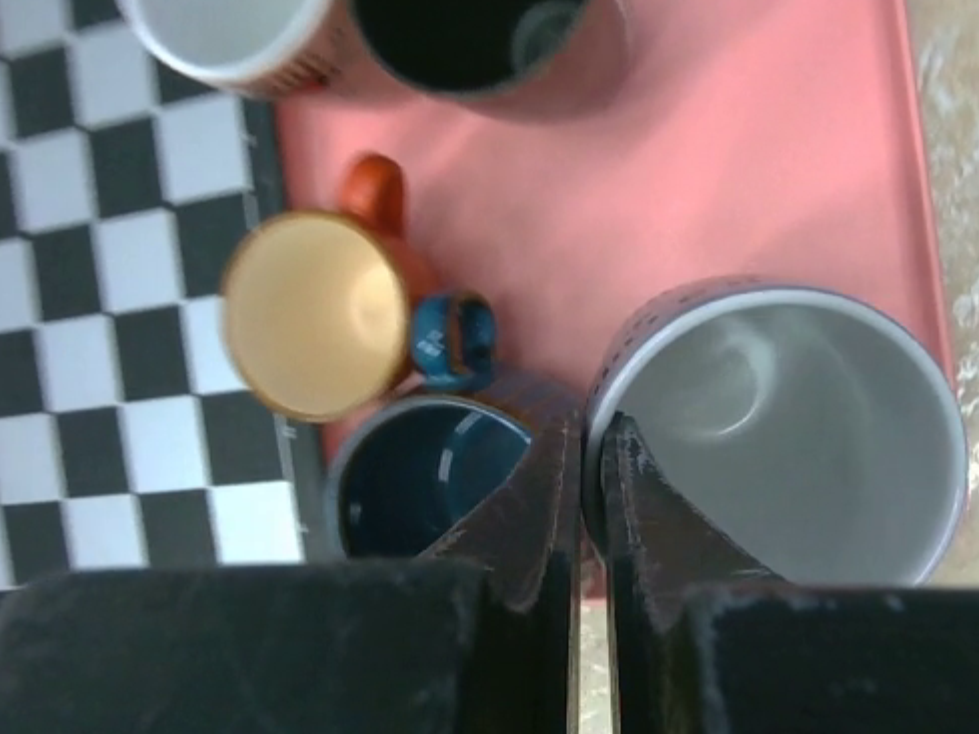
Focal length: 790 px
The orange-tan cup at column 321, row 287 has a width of 6.6 centimeters.
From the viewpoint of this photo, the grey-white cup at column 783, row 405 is 18.0 centimeters away.
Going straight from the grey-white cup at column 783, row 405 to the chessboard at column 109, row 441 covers 26.8 centimeters.
